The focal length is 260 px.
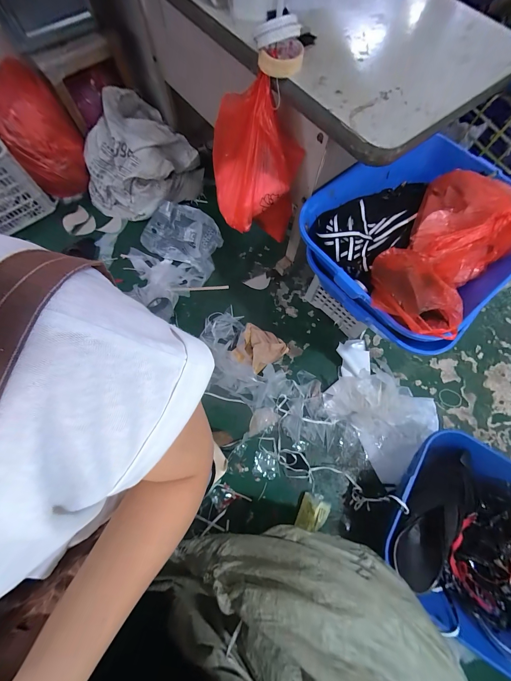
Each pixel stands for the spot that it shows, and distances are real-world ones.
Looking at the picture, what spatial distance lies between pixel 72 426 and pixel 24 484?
0.112ft

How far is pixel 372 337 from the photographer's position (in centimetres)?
112.1

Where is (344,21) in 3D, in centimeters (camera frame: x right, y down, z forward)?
(21.2, -76.0, 61.3)

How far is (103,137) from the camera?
3.298 ft

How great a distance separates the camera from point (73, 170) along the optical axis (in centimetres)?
104.1

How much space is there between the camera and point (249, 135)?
0.608 m

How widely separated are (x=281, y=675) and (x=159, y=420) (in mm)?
695

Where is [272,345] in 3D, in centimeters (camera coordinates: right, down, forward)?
(6.7, 2.2, 103.7)

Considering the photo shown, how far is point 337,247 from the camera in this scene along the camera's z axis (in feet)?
2.311

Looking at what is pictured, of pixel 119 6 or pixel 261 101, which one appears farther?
pixel 119 6

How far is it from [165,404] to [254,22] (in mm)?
809

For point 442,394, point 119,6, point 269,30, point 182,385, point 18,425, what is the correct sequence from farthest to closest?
point 442,394
point 119,6
point 269,30
point 182,385
point 18,425

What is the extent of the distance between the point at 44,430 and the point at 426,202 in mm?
921

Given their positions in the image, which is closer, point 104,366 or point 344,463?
point 104,366

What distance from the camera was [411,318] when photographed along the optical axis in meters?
0.548

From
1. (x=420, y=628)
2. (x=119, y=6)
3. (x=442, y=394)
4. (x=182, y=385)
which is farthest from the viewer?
(x=442, y=394)

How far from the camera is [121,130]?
98.2 cm

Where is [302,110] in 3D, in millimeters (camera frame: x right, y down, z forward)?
(96, -475, 533)

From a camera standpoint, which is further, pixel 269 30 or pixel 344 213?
pixel 344 213

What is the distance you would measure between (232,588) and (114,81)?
5.226 ft

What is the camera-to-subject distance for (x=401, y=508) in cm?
77.3

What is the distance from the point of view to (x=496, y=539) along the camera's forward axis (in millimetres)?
800

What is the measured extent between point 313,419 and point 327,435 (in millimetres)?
83
